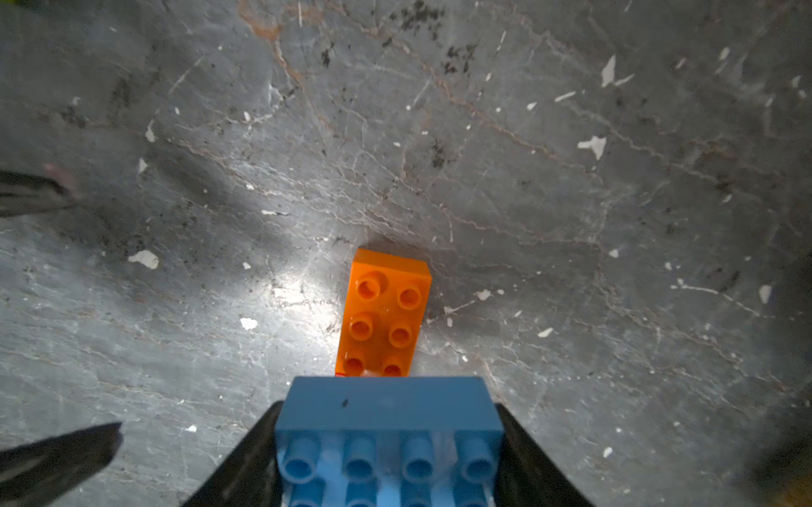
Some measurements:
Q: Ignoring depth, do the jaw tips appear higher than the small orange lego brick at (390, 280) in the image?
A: No.
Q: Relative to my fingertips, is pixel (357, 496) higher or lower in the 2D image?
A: Lower.
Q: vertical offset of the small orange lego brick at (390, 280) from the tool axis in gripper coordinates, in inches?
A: up: 1.2
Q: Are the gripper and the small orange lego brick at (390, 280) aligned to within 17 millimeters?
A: No.
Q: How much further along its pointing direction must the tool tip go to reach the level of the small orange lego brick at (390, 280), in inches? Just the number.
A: 1.2
